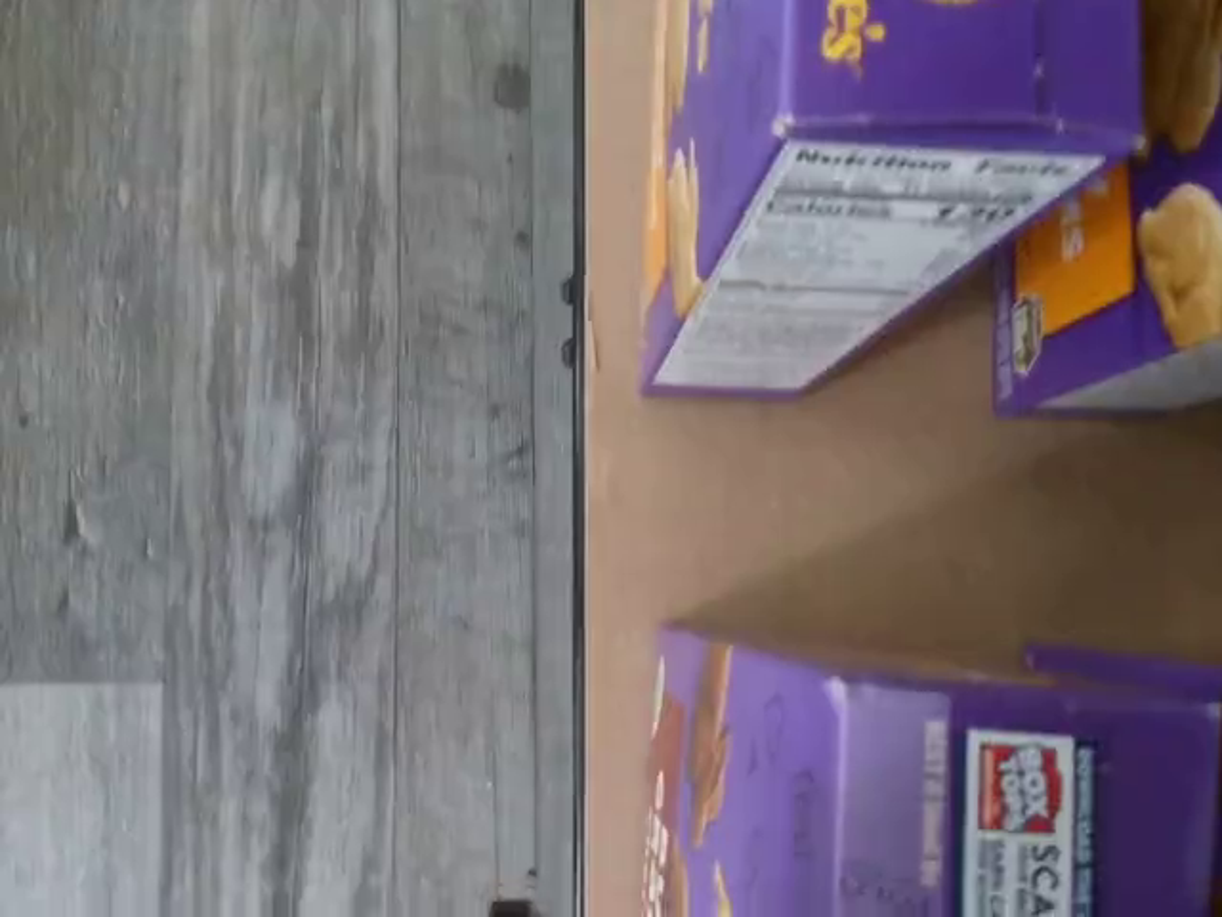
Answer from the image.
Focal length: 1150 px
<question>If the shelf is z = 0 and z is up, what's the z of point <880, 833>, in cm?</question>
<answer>20.1 cm</answer>
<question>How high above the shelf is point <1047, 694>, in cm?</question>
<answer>20.0 cm</answer>
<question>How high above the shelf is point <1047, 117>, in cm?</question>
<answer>19.9 cm</answer>
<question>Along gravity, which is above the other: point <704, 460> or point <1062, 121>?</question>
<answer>point <1062, 121></answer>
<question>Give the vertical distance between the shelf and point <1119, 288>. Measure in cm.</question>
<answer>7.3 cm</answer>
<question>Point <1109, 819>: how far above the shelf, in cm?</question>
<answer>20.1 cm</answer>
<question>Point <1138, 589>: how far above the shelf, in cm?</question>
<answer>0.0 cm</answer>
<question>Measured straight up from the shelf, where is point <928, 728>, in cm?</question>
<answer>20.1 cm</answer>
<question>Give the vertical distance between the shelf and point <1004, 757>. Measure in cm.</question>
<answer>20.1 cm</answer>
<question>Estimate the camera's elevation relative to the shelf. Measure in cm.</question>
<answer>33.4 cm</answer>
